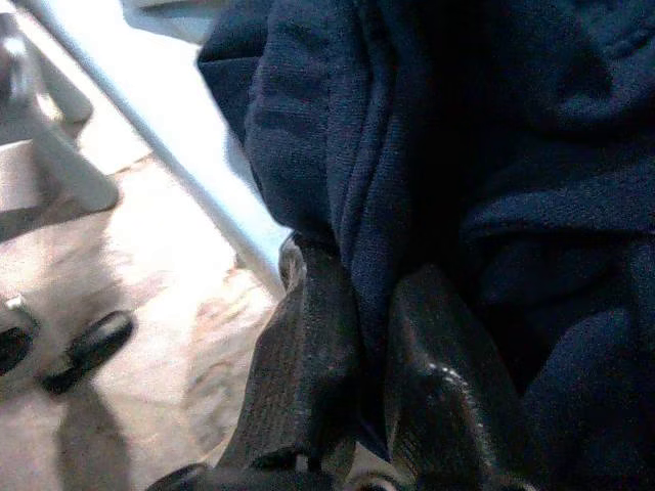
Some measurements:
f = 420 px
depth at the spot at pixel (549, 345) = 9 centimeters
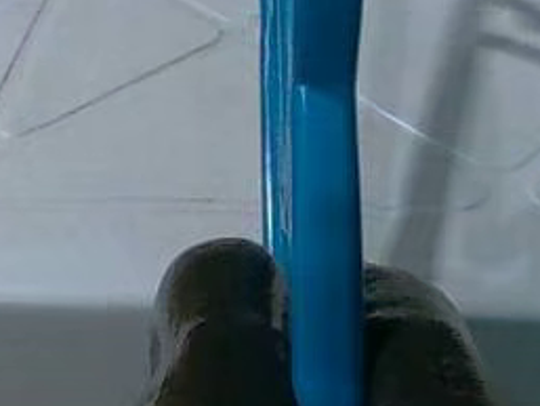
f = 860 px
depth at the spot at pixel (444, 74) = 27 centimeters
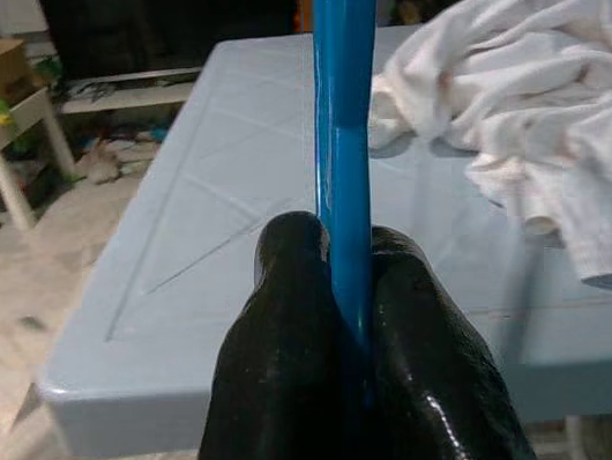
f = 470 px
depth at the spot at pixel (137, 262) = 27 centimeters
